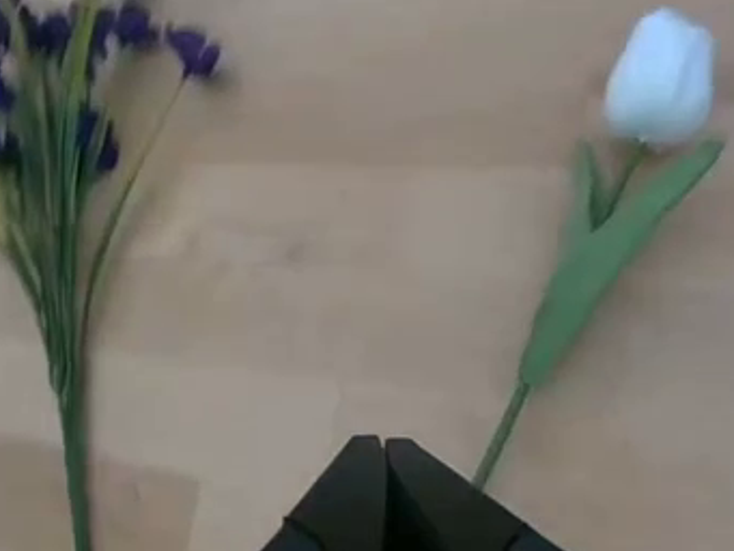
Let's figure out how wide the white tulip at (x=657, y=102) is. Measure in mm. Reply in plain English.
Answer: The real width of the white tulip at (x=657, y=102) is roughly 34 millimeters.
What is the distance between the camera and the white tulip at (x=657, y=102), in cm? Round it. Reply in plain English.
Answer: Measured from the camera, the white tulip at (x=657, y=102) is 24 centimeters away.
